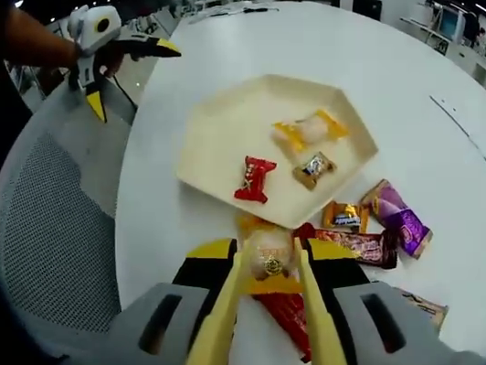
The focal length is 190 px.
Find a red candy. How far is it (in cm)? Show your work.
Position in the image: (255, 178)
Endpoints: (249, 200), (261, 158)
Size in the image = sqrt((261 - 249)**2 + (200 - 158)**2) = 44 px
Actual size ~ 4.1 cm
Distance = focal length * actual size / size in the image = 190 * 4.1 / 44 = 17.7 cm
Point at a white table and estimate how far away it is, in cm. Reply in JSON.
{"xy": [348, 50], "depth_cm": 43.1}
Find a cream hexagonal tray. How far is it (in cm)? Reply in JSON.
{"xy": [218, 137], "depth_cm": 23.0}
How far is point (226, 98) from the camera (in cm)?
25.1
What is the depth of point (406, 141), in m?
0.221
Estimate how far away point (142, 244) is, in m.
0.151
